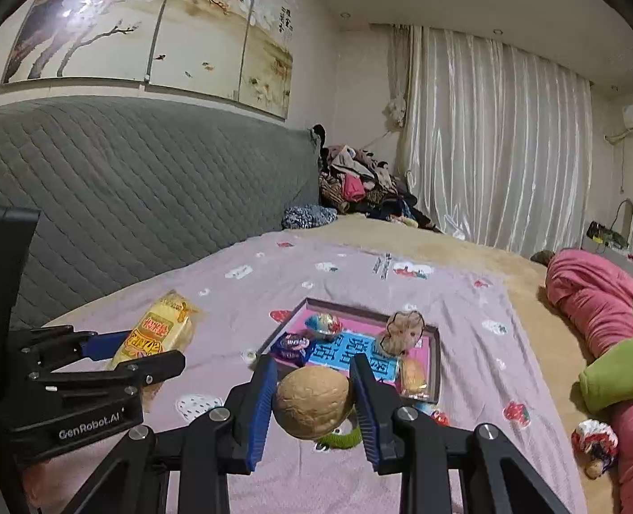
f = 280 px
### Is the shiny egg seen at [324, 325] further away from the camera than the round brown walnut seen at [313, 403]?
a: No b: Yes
b: Yes

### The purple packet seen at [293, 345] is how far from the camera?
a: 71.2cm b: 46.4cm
b: 46.4cm

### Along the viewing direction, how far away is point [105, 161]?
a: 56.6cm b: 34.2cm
a: 56.6cm

